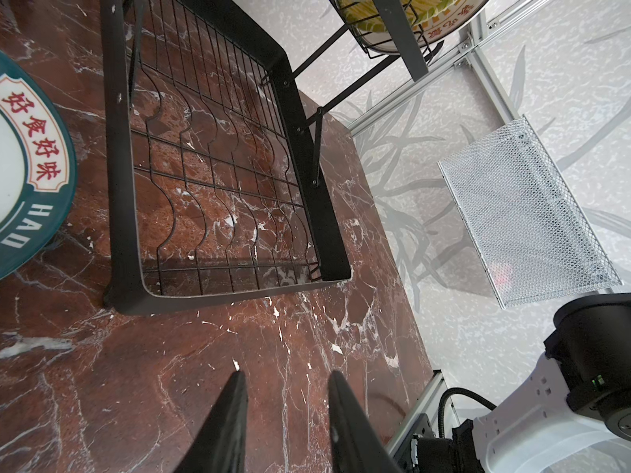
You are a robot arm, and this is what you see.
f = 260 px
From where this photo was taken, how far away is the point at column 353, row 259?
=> Close to 57.4 cm.
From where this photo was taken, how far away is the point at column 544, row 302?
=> Close to 65.4 cm.
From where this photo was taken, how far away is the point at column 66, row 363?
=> Close to 16.4 cm.
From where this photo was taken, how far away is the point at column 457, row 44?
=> Close to 74.7 cm.
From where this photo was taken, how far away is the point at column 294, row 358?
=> Close to 33.4 cm.
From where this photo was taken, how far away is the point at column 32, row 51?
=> Close to 20.8 cm.
